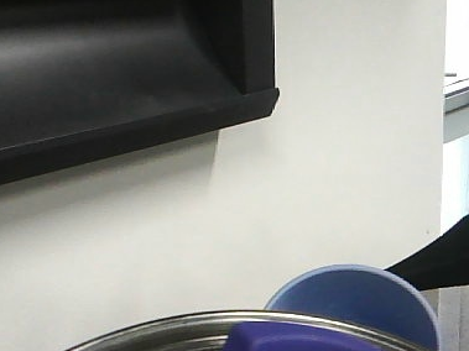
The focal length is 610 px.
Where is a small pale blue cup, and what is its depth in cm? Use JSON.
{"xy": [366, 297], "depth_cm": 31.5}
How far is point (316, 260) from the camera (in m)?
0.690
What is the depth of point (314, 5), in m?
0.585
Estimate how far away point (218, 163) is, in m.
0.550
